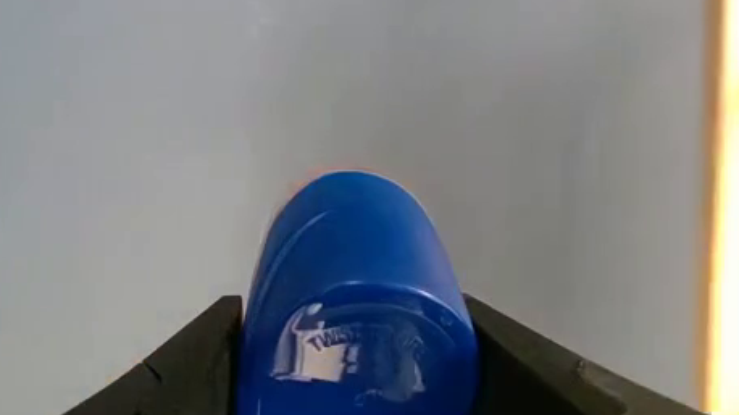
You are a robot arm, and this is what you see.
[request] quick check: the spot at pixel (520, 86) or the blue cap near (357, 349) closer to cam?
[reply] blue cap near (357, 349)
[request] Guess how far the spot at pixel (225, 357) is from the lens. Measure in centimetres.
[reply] 7.7
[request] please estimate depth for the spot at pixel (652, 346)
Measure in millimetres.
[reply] 376
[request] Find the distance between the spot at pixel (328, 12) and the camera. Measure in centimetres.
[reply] 36.0
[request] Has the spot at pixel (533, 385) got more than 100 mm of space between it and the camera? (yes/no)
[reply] no
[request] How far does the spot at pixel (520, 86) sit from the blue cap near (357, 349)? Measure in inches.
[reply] 13.0
